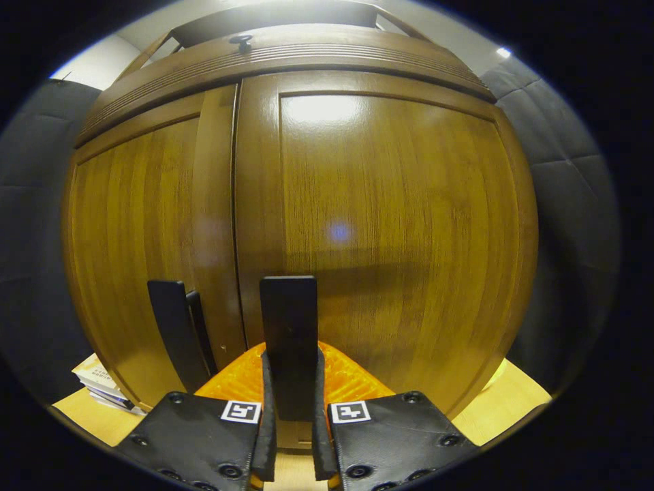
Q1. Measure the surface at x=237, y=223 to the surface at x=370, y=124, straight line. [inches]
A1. roughly 4.7 in

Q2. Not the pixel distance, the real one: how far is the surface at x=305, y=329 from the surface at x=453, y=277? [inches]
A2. roughly 4.4 in

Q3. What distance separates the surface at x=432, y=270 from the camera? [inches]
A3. roughly 5.4 in

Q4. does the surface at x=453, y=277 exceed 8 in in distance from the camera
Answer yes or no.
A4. no

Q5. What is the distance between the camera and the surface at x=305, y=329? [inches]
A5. roughly 4.2 in

